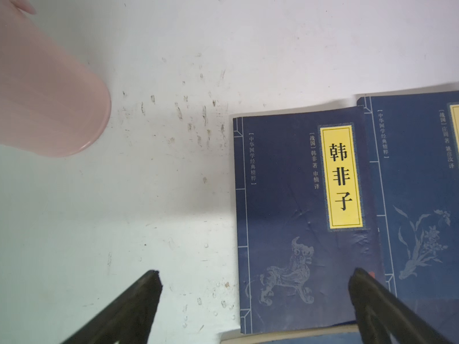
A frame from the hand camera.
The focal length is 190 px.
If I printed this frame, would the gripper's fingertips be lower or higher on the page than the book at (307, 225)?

lower

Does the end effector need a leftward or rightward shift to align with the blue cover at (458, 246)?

right

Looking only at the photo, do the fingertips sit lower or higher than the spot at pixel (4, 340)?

higher

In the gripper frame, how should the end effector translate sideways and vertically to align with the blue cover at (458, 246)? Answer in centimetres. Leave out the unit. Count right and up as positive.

18, -5

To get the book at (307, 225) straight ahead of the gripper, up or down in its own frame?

down

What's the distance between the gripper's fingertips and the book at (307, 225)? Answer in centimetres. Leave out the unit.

9

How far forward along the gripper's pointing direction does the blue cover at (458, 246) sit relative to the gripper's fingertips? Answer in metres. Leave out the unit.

0.06

